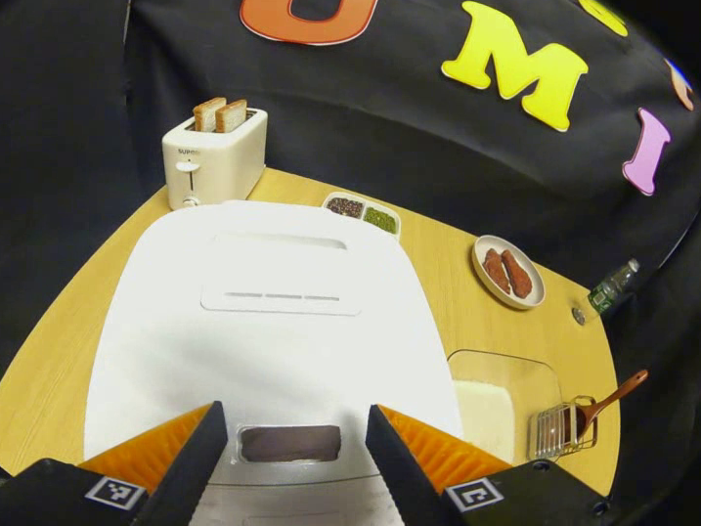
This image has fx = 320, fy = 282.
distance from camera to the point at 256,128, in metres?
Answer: 0.448 m
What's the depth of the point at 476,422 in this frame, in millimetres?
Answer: 334 mm
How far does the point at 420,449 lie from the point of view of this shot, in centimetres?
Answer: 10.5 cm
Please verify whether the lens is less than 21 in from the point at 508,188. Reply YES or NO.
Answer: NO
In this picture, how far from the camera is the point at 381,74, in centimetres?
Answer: 52.9 cm
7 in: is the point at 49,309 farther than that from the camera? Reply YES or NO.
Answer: YES
